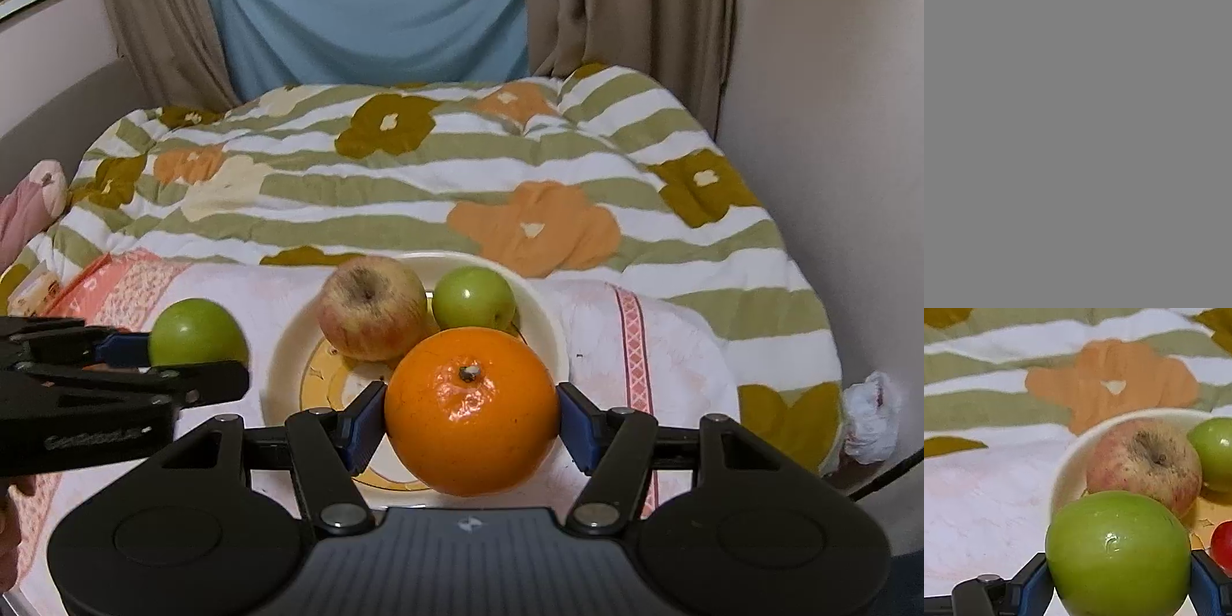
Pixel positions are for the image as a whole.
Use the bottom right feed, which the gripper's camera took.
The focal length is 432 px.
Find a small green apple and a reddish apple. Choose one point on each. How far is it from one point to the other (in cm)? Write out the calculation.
Small green apple: at (1223, 453), depth ≈ 28.7 cm
Reddish apple: at (1143, 464), depth ≈ 24.4 cm
Difference in the image plane ≈ 5.7 cm
Depth difference = 28.7 − 24.4 = 4.3 cm
Total distance = √(difference in the image plane² + depth difference²) = √(5.7² + 4.3²) = 7.1 cm
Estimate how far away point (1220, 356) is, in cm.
77.3
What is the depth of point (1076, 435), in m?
0.617
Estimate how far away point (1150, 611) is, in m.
0.129
